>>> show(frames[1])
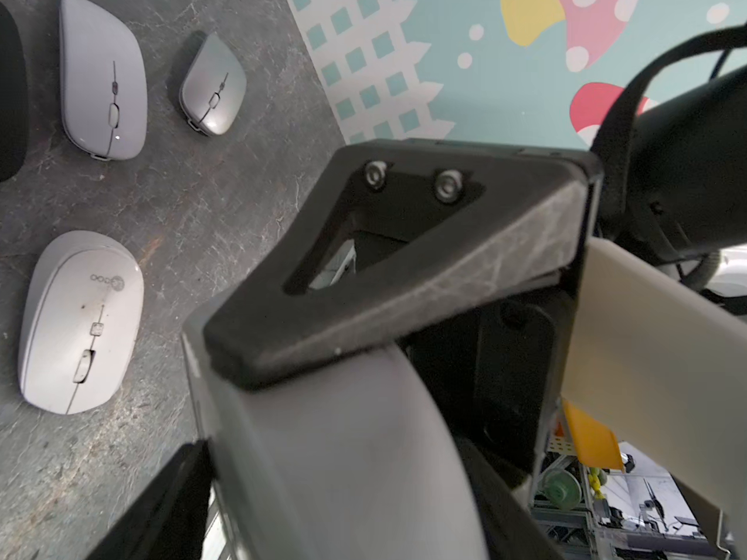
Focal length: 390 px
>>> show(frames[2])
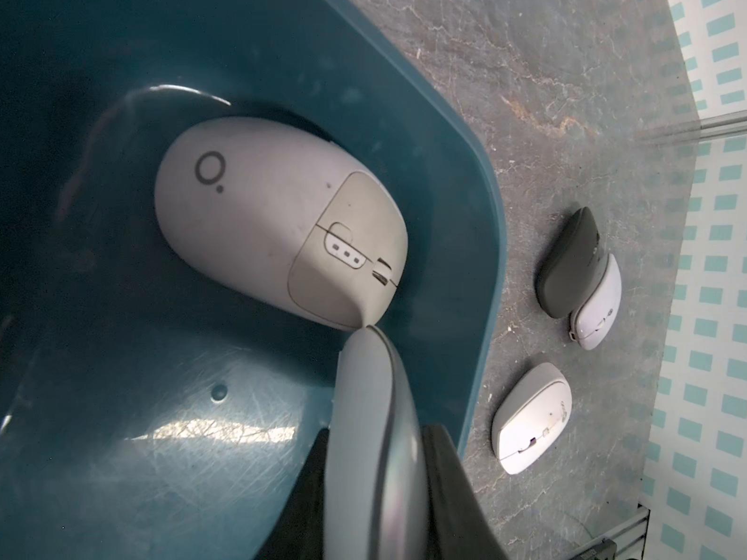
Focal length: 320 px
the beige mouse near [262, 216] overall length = 4 in
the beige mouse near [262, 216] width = 2 in
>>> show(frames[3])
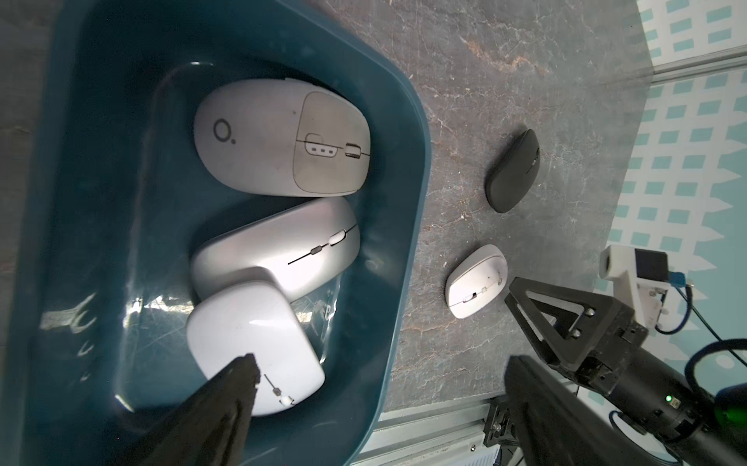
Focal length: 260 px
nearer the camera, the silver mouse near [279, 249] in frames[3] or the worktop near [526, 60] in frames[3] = the silver mouse
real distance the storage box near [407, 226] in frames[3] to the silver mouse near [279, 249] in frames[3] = 3 in
